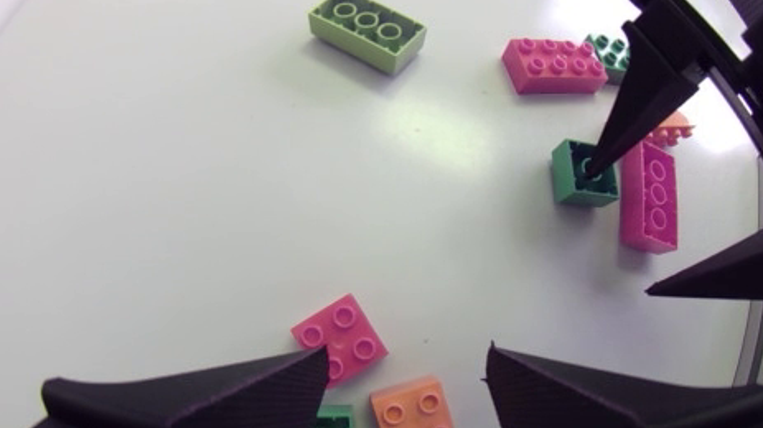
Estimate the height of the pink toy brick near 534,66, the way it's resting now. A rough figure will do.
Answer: Approximately 1 inch.
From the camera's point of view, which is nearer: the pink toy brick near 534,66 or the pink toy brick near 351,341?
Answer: The pink toy brick near 351,341.
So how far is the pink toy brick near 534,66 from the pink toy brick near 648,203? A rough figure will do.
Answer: Approximately 4 inches.
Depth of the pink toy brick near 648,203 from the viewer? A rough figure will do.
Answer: Approximately 7 inches.
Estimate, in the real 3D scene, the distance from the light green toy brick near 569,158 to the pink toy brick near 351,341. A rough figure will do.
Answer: Approximately 6 inches.
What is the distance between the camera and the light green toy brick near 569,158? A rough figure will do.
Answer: Approximately 7 inches.
